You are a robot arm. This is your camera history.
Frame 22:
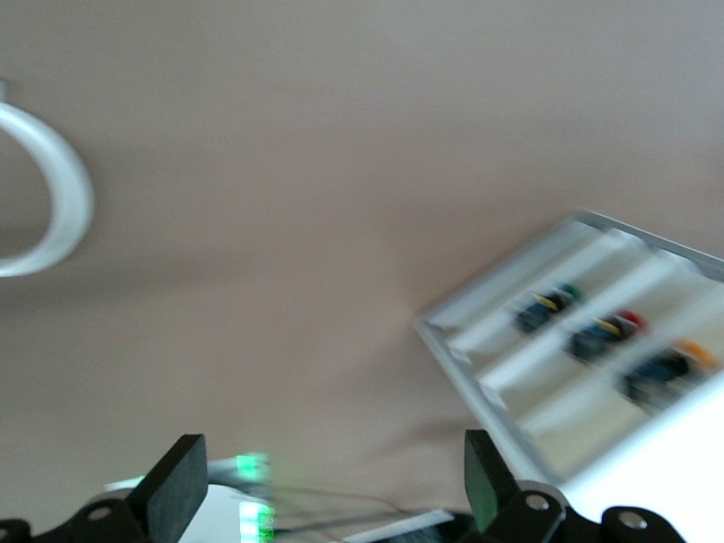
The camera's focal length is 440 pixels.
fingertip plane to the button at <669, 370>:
24 centimetres
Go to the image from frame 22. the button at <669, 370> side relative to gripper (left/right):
right
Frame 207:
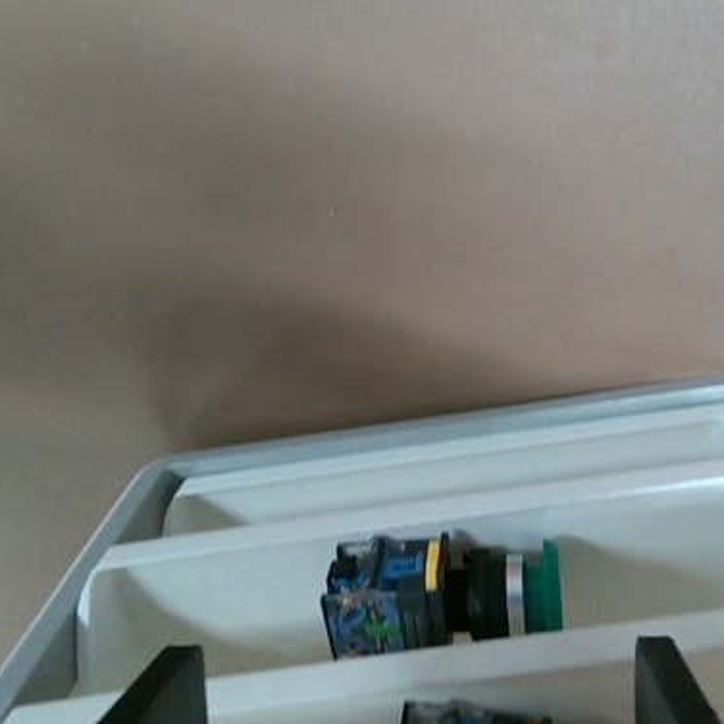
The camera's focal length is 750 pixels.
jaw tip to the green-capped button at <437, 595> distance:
7 centimetres
